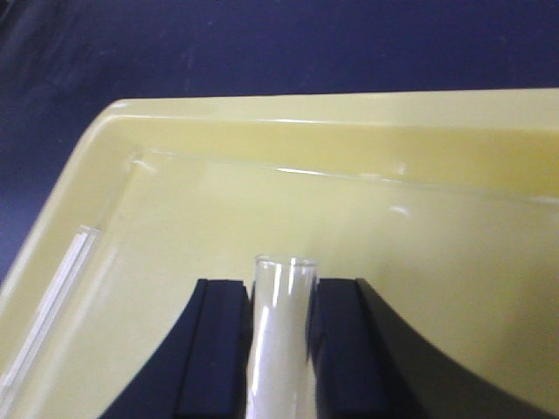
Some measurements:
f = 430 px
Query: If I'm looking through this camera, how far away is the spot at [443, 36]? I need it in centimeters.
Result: 19.6 centimeters.
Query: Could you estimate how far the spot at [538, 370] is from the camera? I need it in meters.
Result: Roughly 0.127 meters.
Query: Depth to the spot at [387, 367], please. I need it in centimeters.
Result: Close to 7.6 centimeters.
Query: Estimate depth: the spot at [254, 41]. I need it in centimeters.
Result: The spot at [254, 41] sits about 28.7 centimeters away.
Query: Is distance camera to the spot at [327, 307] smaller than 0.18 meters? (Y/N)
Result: Y
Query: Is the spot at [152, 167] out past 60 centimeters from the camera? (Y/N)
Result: N
